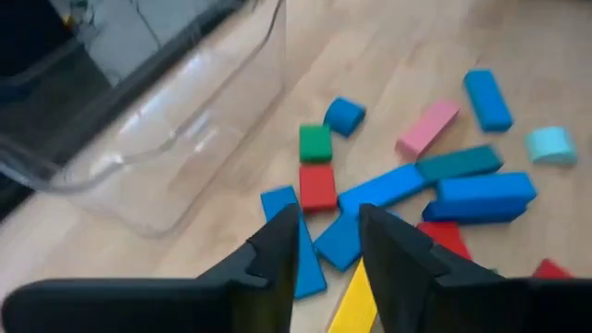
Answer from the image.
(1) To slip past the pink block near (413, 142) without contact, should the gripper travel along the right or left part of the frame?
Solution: left
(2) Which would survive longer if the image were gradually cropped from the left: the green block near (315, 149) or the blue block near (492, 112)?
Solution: the blue block
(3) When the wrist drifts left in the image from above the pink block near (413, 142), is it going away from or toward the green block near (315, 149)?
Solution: toward
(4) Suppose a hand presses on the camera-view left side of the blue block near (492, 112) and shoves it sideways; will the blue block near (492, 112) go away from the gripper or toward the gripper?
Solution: away from the gripper
